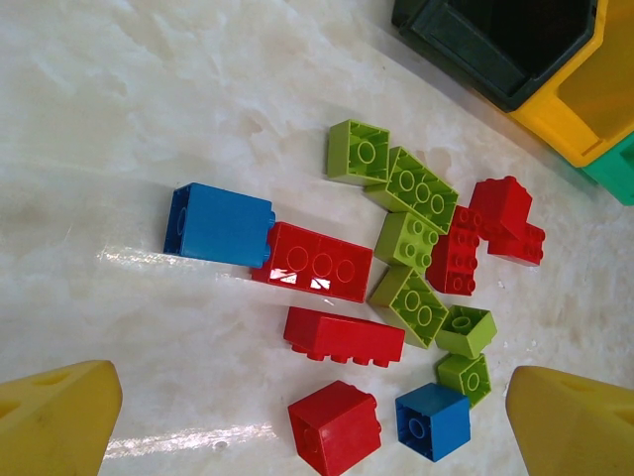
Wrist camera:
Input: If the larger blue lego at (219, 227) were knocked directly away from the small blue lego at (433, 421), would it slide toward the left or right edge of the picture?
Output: left
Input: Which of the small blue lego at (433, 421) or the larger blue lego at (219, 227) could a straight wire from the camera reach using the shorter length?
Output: the larger blue lego
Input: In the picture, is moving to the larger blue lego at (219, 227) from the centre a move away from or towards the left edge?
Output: towards
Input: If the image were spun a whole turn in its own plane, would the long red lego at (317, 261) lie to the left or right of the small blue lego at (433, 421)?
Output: left
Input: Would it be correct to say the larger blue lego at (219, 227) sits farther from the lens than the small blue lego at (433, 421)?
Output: no
